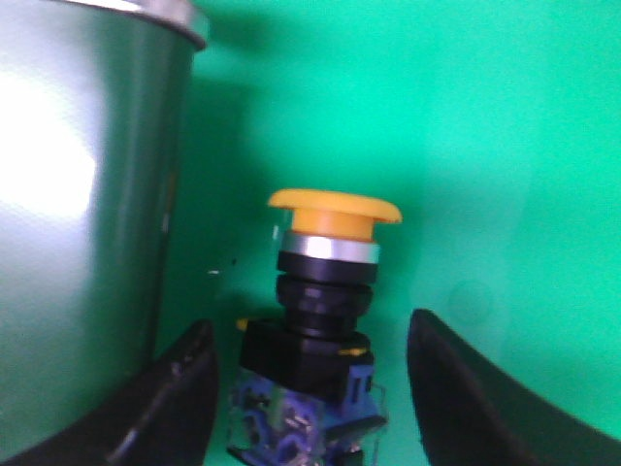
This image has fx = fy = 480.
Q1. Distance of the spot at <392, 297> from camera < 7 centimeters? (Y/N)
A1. N

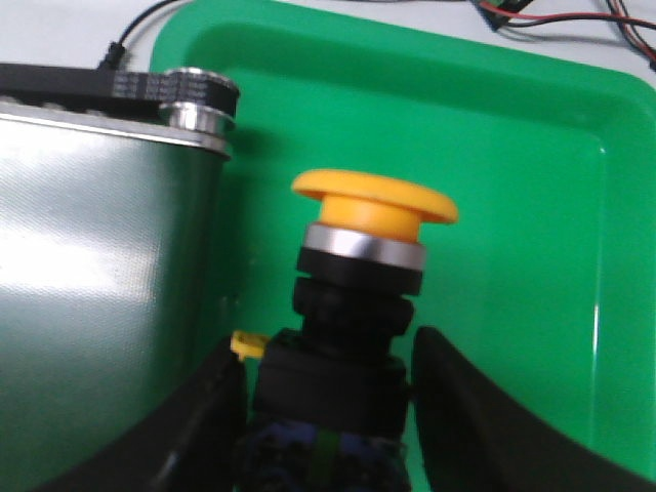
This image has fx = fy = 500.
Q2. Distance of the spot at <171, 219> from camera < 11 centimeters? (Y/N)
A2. N

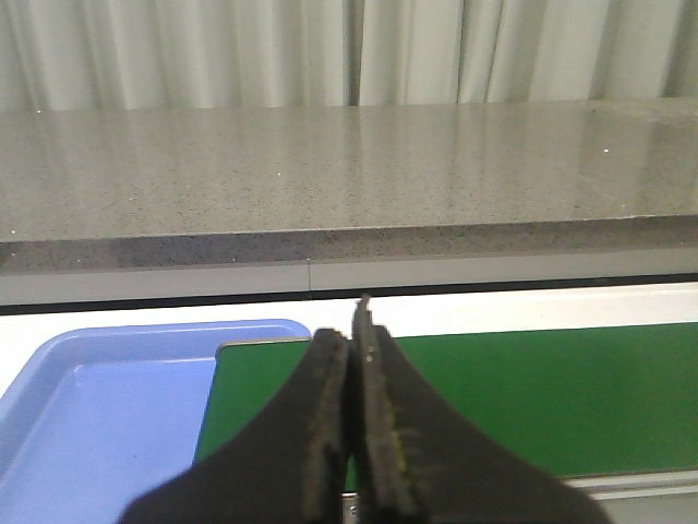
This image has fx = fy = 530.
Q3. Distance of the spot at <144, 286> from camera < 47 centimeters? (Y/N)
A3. N

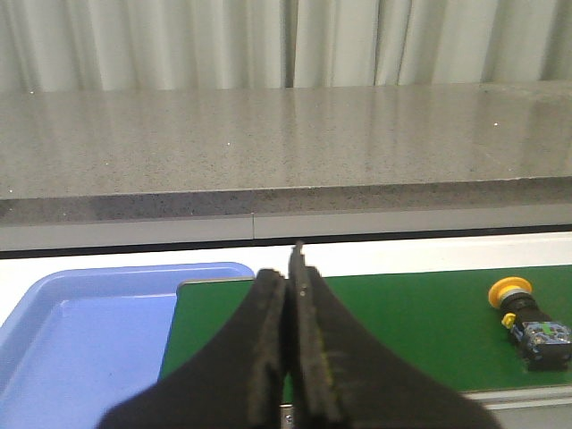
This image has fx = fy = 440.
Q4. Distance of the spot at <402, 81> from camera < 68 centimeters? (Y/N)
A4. N

